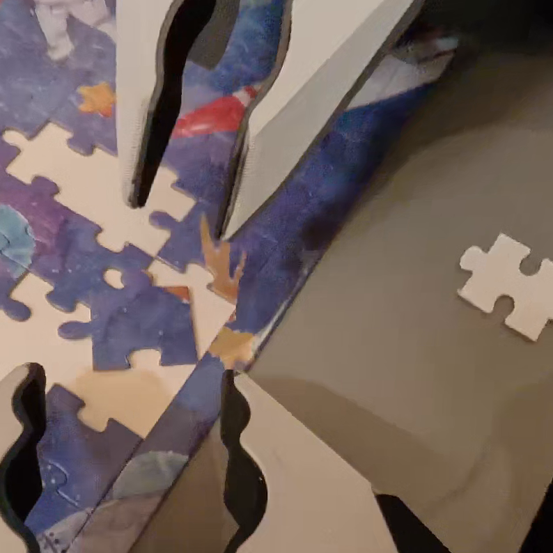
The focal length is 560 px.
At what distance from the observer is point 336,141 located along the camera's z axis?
232 millimetres

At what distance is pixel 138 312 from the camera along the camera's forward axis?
176 millimetres

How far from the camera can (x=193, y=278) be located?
187mm

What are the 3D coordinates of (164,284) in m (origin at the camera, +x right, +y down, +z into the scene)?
(-0.038, 0.003, 0.183)

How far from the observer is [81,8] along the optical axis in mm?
242

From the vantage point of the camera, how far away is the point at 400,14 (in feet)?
0.470

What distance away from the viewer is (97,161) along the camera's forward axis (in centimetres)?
20.5

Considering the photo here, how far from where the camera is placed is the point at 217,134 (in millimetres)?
222

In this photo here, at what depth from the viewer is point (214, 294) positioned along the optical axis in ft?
0.609

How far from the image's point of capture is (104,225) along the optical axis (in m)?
0.191
